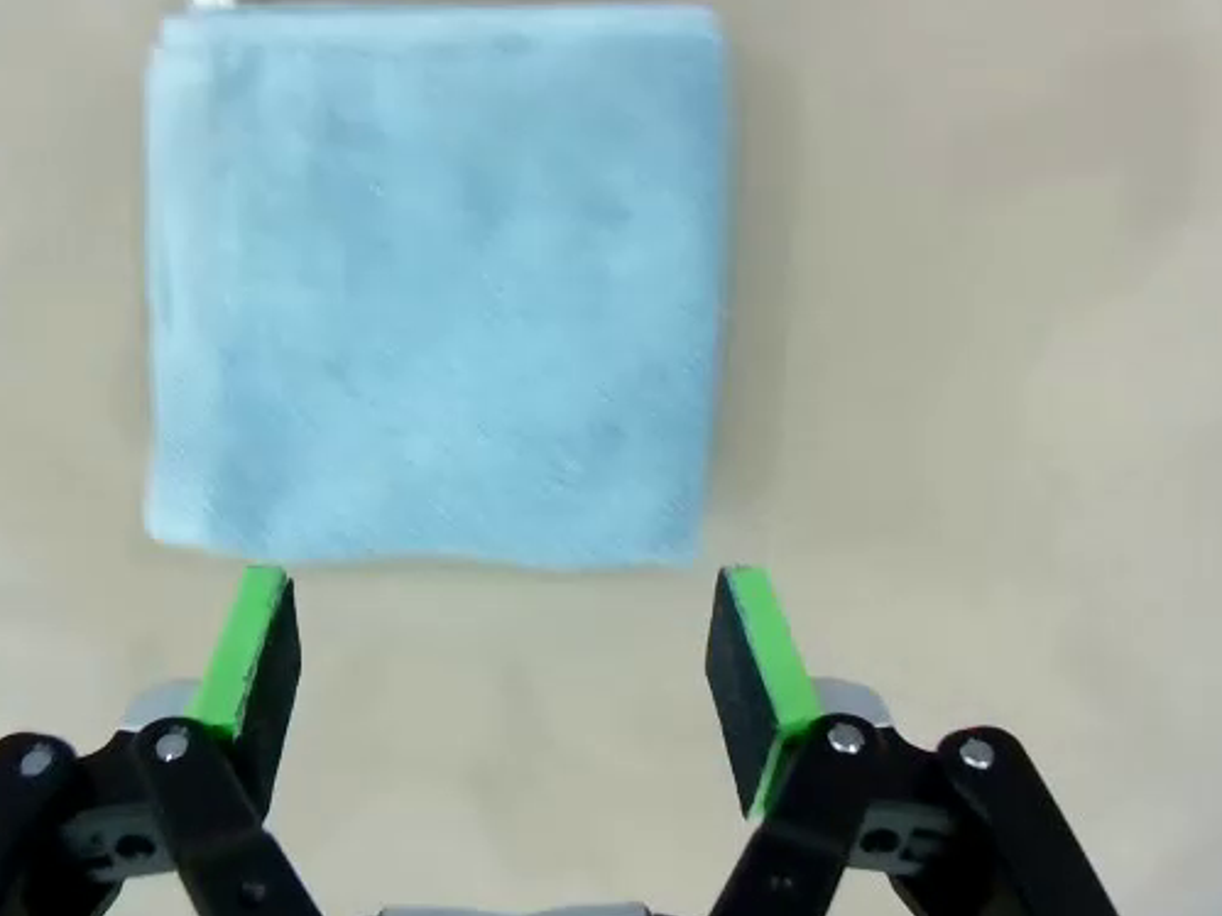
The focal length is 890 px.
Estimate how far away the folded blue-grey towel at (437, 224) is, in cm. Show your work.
True span: about 16.8 cm
Edges: (434, 556), (439, 5)
Span in the image = sqrt((439 - 434)^2 + (556 - 5)^2) = 551 px
Distance from the camera = focal length * true span / span in the image = 890 * 16.8 / 551 = 27.1 cm
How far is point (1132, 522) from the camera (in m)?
0.26
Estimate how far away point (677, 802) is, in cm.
31.7
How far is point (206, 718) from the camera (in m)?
0.10
